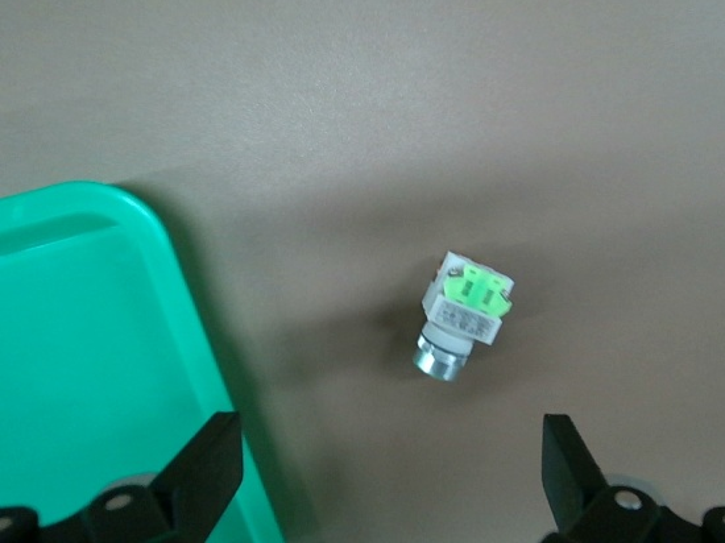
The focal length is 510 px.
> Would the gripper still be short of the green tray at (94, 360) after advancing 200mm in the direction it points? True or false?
false
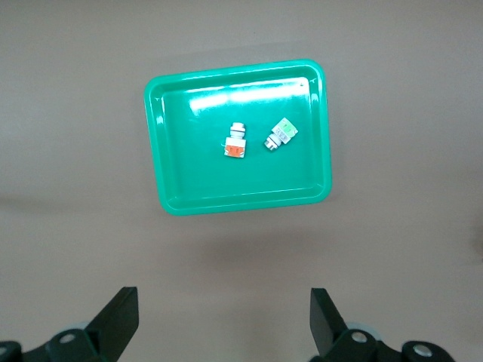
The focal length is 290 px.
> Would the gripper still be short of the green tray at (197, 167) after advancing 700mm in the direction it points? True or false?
false
